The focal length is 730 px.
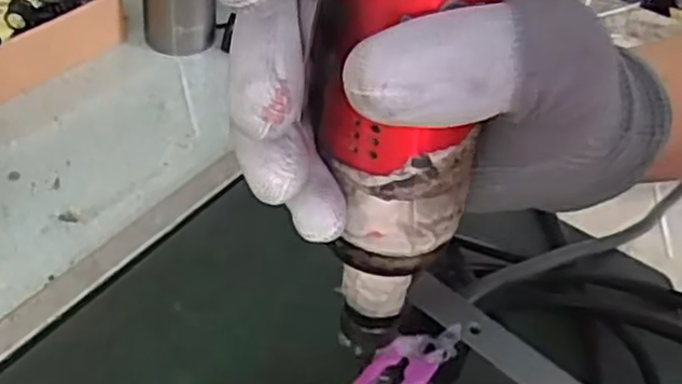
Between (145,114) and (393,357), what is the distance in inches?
14.93

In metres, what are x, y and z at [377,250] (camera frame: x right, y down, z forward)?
(0.009, 0.015, 0.202)

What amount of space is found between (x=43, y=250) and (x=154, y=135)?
13.6 cm

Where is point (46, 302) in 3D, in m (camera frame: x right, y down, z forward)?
(-0.173, 0.066, 0.418)

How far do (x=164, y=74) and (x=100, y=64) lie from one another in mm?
58

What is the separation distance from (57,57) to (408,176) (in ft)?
1.59

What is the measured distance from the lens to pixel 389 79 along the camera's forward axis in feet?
0.49

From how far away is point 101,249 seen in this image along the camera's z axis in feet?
1.49

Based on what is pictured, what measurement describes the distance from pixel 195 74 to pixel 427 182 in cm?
46.9

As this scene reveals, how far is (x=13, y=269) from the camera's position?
436 millimetres

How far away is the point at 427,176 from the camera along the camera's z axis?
0.19 meters

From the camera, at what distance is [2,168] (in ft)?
1.64

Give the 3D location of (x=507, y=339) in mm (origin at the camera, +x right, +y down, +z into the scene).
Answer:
(51, 46, 253)

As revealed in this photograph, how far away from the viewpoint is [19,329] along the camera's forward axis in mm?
401

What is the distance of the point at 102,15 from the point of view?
595 millimetres

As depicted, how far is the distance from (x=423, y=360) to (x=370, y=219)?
75 millimetres

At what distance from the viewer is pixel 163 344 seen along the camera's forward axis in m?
0.40

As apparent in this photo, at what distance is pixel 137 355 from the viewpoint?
1.271ft
